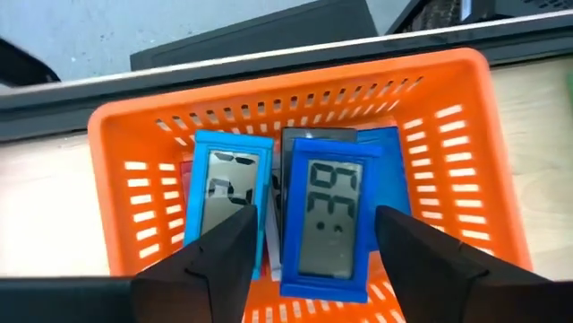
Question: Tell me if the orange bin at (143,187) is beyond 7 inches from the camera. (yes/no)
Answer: no

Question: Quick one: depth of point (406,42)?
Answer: 6.1 inches

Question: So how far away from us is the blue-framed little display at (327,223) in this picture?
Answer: 4.7 inches

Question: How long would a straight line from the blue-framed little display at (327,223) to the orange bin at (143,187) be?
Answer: 3.1 inches

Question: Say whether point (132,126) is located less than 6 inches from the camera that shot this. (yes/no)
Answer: yes

